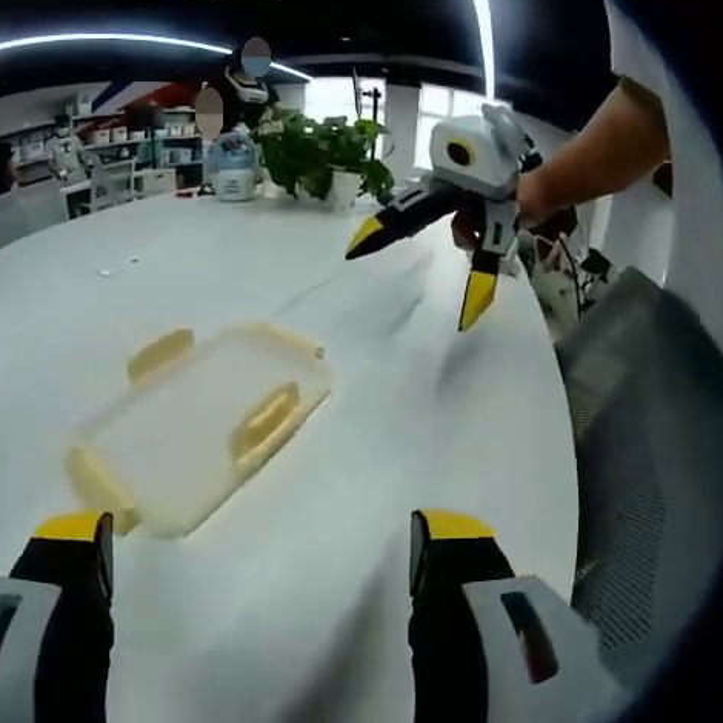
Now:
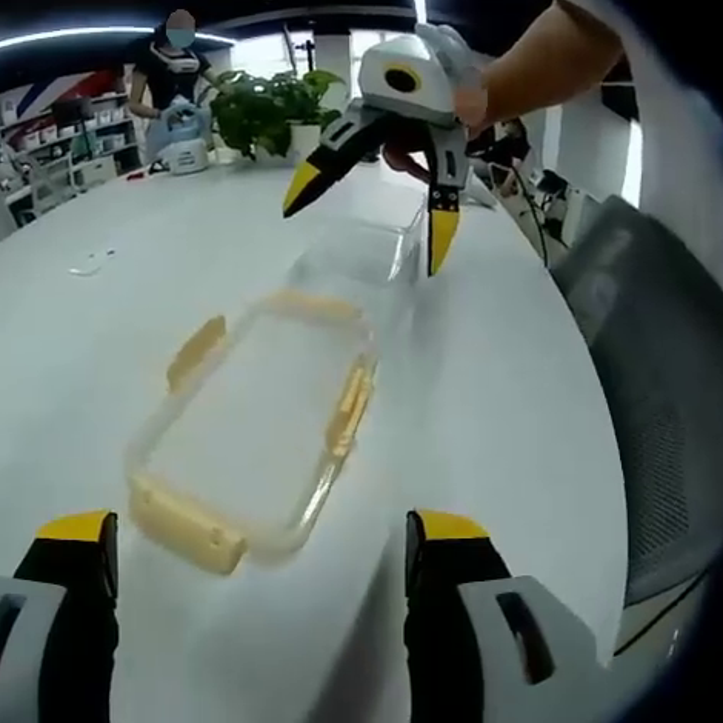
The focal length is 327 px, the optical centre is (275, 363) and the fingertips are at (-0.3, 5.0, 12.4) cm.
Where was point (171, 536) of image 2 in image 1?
[89, 496]
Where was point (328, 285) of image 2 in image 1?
[307, 322]
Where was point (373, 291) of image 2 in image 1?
[349, 334]
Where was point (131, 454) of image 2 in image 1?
[79, 431]
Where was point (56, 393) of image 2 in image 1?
[47, 368]
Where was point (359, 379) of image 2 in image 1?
[281, 403]
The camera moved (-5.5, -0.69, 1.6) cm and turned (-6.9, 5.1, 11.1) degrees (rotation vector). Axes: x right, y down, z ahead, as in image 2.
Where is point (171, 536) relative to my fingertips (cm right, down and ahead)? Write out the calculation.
Same point in image 1: (89, 496)
Lens distortion: too large to triangulate
Estimated depth: about 13.5 cm
Right of the camera: about -5.0 cm
Down from the camera: about 8.2 cm
From the fingertips = (right, down, depth) - fingertips = (-5.0, 8.2, 13.5) - (-0.3, 5.0, 12.4) = (-4.7, 3.2, 1.1) cm
Between the fingers? no
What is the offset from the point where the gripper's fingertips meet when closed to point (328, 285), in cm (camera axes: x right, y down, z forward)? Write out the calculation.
Same point in image 1: (307, 322)
Lens distortion: small
Corrected for the turn = (307, 322) rotated by (6.9, -5.1, -11.1) degrees = (266, 279)
Disparity in x = 266 - 328 = -62 px
Pixels from centre = 266 - 275 = -9 px
Depth = (focal length * move right - pixels from centre * move ahead) / disparity = (327 * (-5.5) - (-9) * 1.6) / (-62) = (-1798.5 - (-14.4)) / (-62) = -1784.1 / (-62) = 28.8 cm
Right of the camera: about 4.8 cm
Down from the camera: about -7.2 cm
From the fingertips = (right, down, depth) - fingertips = (4.8, -7.2, 28.8) - (-0.3, 5.0, 12.4) = (5.1, -12.2, 16.4) cm
Between the fingers? no
